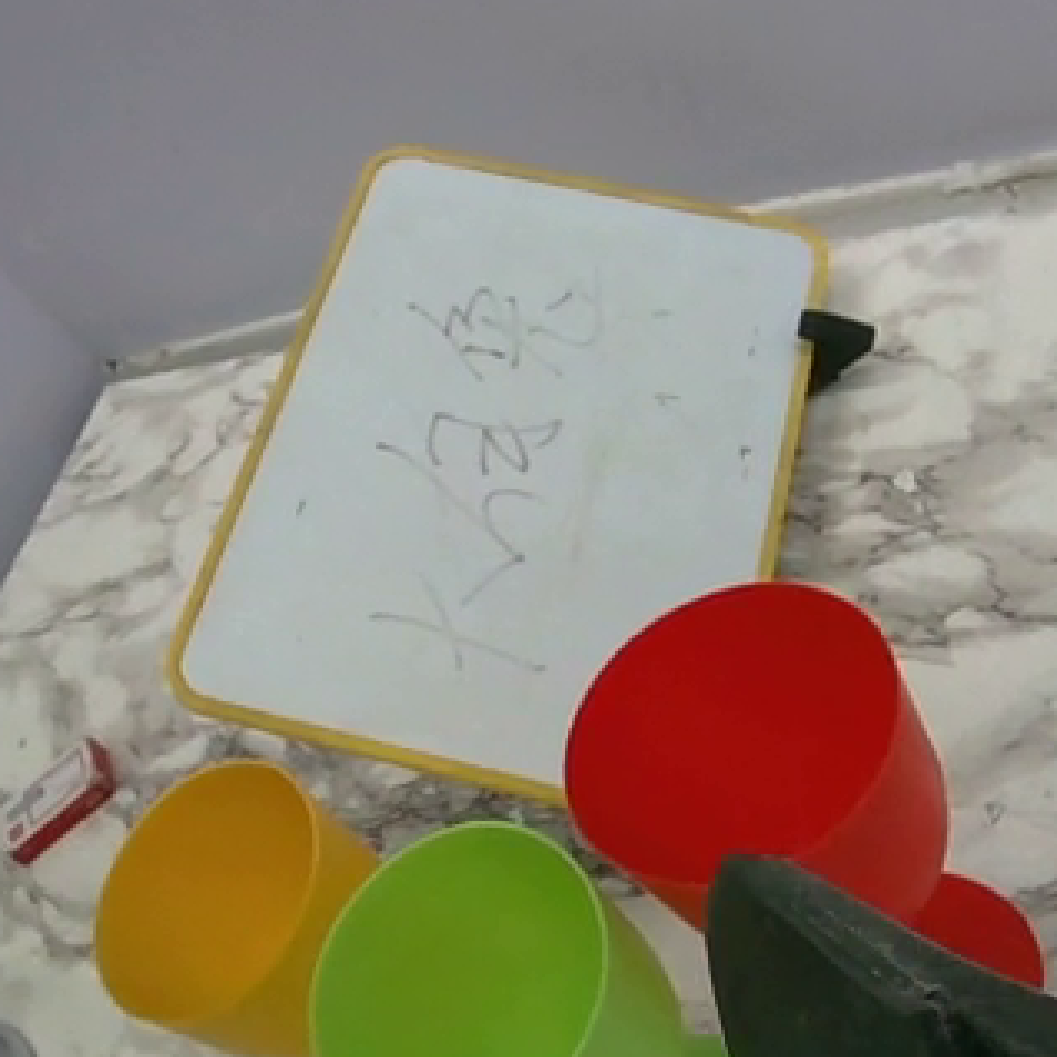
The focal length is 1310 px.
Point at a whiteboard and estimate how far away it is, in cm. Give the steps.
Location: (526, 433)
Edge pixels: (272, 411), (777, 541)
Size in pixels = sqrt((777 - 272)**2 + (541 - 411)**2) = 521 px
True size ~ 20.8 cm
Depth = focal length * true size / size in pixels = 1310 * 20.8 / 521 = 52.3 cm
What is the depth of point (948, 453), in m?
0.51
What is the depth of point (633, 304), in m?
0.56
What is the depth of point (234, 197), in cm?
78.0
